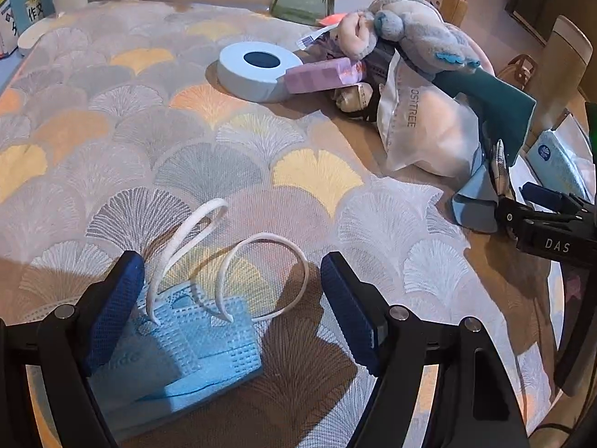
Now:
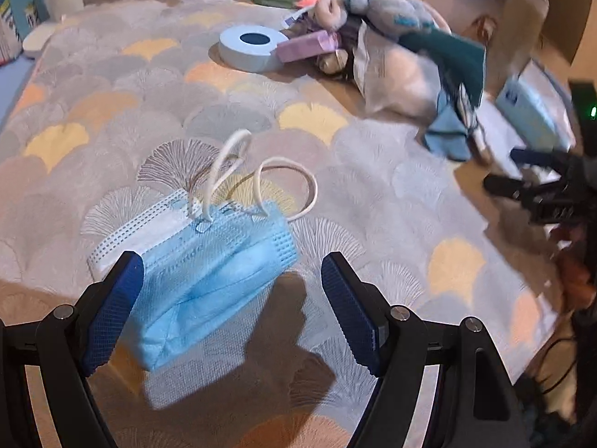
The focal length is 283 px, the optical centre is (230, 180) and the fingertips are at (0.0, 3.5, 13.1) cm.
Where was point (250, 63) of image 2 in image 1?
[250, 90]
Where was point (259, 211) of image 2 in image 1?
[221, 313]
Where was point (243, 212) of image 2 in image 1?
[202, 308]
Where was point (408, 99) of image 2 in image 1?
[439, 157]
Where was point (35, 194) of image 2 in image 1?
out of view
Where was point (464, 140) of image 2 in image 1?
[493, 210]
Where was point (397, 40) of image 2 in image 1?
[432, 78]
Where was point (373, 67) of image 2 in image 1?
[403, 112]
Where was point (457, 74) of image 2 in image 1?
[496, 127]
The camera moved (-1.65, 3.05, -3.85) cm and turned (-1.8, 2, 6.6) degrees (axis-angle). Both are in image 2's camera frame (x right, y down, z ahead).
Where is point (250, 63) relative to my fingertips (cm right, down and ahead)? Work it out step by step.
In image 1: (250, 90)
Lens distortion: small
Without the rotation = (250, 90) rotated by (1.8, -2, -6.6) degrees = (229, 79)
Disparity in x = 229 - 250 = -21 px
Pixels from centre = 229 - 230 = -1 px
Depth = (focal length * move right - pixels from centre * move ahead) / disparity = (283 * (-1.65) - (-1) * (-3.85)) / (-21) = (-466.95 - 3.85) / (-21) = -470.8 / (-21) = 22.4 cm
Right of the camera ~ 1.7 cm
Down from the camera ~ -9.9 cm
Offset = (right, down, depth) - fingertips = (1.7, -9.9, 22.4) - (0.0, 3.5, 13.1) = (1.7, -13.4, 9.3) cm
Would the fingertips close on that exact spot? no
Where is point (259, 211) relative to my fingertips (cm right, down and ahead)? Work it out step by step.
In image 1: (221, 313)
Lens distortion: too large to triangulate
Depth ~ 13.6 cm
Right of the camera = (x - centre x) * depth / focal length = (259 - 230) * 13.6 / 283 = 1.4 cm
Down from the camera = (y - centre y) * depth / focal length = (211 - 180) * 13.6 / 283 = 1.5 cm
Offset = (right, down, depth) - fingertips = (1.4, 1.5, 13.6) - (0.0, 3.5, 13.1) = (1.4, -2.0, 0.5) cm
Would the fingertips close on that exact spot? maybe
